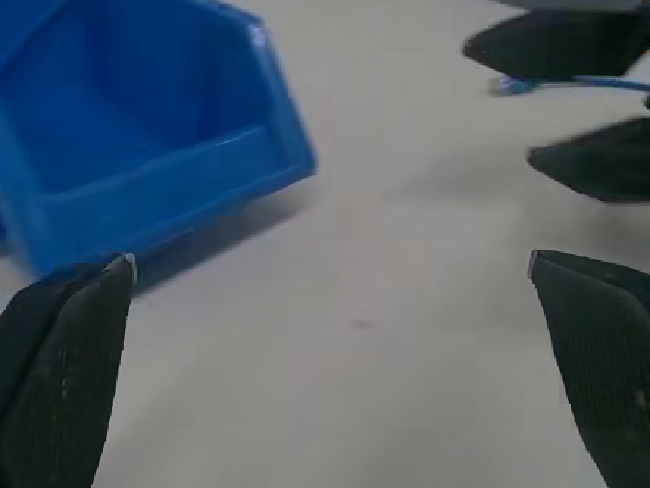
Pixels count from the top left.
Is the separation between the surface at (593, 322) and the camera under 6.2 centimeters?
nope
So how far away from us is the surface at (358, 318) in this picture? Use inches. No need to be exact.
8 inches from the camera.
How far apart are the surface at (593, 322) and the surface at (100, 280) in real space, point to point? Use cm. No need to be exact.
Estimated: 7 centimeters.
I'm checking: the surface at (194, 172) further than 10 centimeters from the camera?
yep
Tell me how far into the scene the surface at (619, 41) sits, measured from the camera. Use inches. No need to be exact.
Maybe 9 inches.
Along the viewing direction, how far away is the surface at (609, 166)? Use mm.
Somewhere near 193 millimeters.
